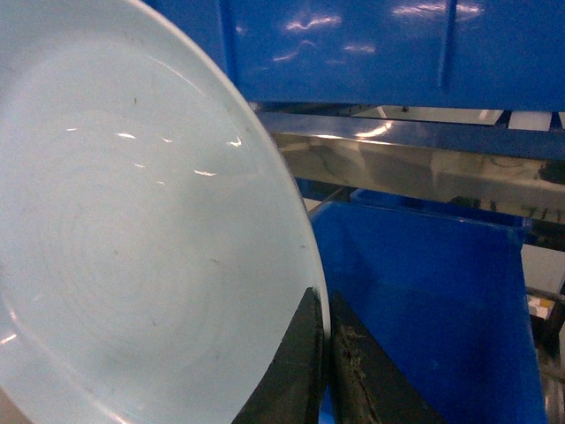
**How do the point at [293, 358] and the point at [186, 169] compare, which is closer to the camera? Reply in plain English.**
The point at [293, 358] is nearer the lens.

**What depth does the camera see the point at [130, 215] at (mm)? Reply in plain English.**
I'd estimate 122 millimetres.

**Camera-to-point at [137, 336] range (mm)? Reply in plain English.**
139 millimetres from the camera.

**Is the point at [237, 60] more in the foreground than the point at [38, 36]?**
no

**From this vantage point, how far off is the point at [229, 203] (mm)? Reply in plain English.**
103 millimetres, roughly.

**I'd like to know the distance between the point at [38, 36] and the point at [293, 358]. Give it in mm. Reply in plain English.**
Close to 127 millimetres.

